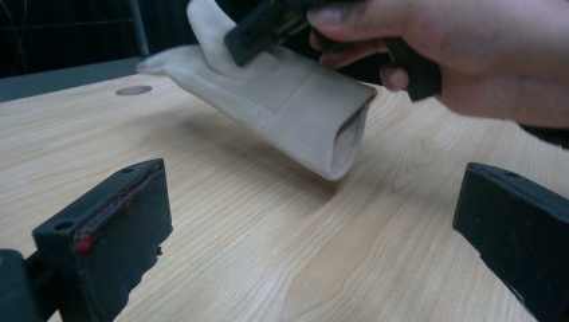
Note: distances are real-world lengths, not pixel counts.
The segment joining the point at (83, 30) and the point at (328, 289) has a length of 138 cm.
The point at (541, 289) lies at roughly 7 cm from the camera.
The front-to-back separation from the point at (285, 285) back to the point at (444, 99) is 3 cm.
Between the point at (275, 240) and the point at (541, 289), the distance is 13 cm.
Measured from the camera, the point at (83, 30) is 111 cm away.
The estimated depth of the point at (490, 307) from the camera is 14 cm.
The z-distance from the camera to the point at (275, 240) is 18 cm.
